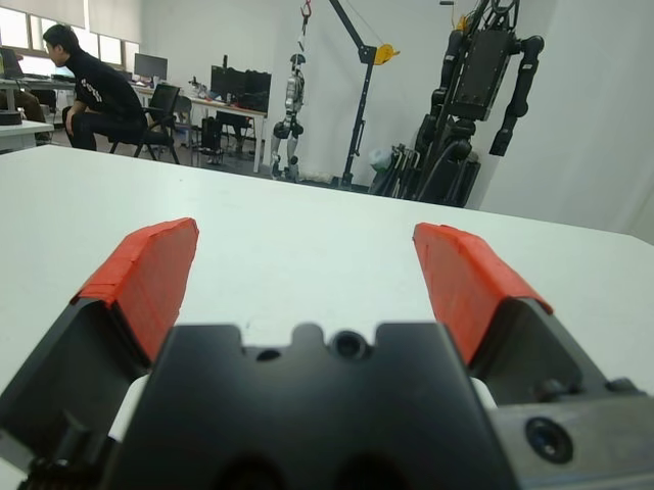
**Question:** From where the camera sits, does the point at (15, 300) lie nearer than the point at (62, 48)?
a) Yes
b) No
**Answer:** a

**Question:** Could you check which is nearer to the camera, the point at (648, 128) or the point at (82, 316)?
a) the point at (648, 128)
b) the point at (82, 316)
**Answer:** b

**Question:** Is the point at (306, 143) nearer the camera than the point at (582, 78) is?
a) Yes
b) No
**Answer:** b

**Question:** Estimate how far from the lens the point at (501, 62) is.
a) 4.6 feet
b) 1.9 feet
c) 2.9 feet
**Answer:** a

